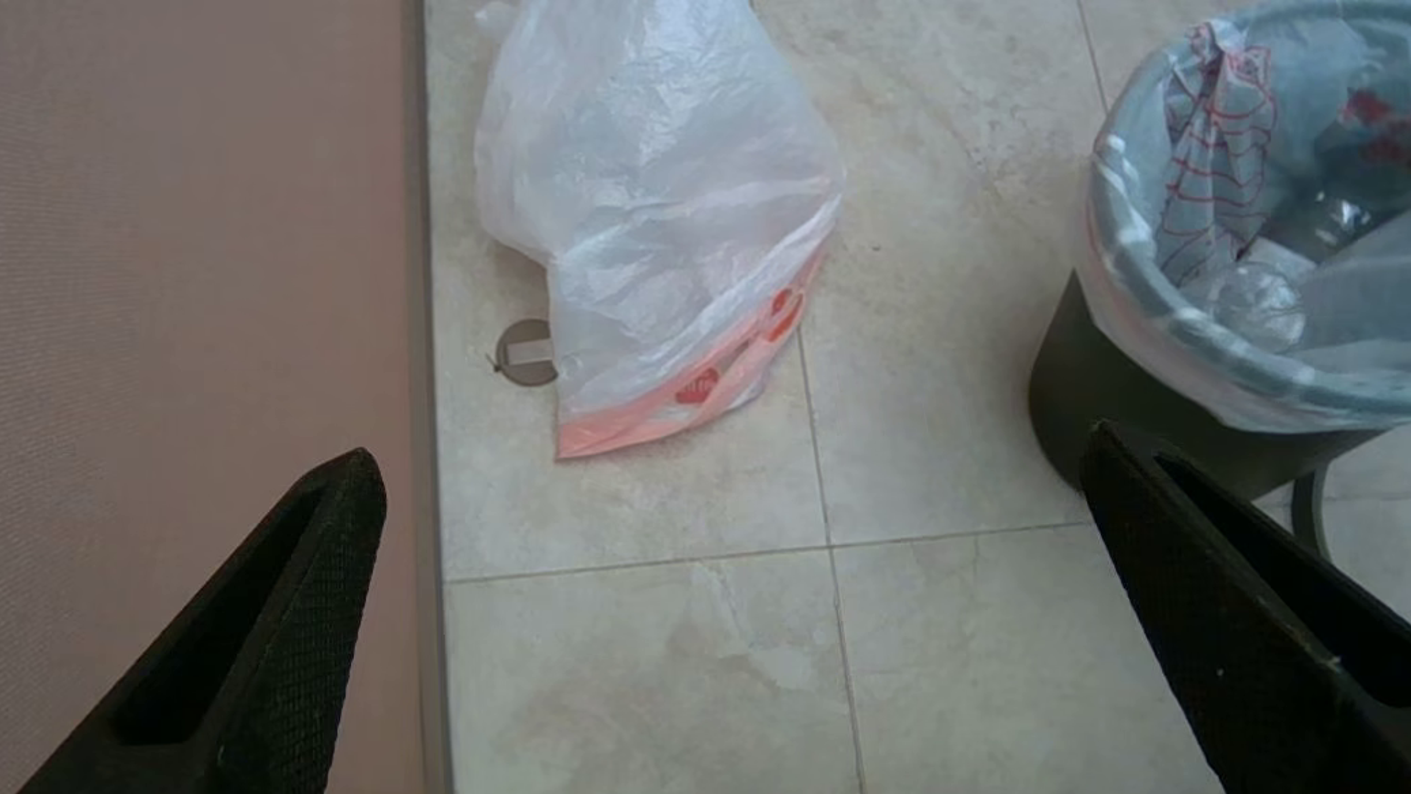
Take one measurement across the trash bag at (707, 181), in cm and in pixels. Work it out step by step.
True size ~ 26.2 cm
Endpoints: (510, 246), (833, 140)
Apparent size = sqrt((833 - 510)**2 + (246 - 140)**2) = 340 px
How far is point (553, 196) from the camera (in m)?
0.61
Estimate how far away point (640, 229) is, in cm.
63.1
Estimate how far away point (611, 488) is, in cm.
69.0
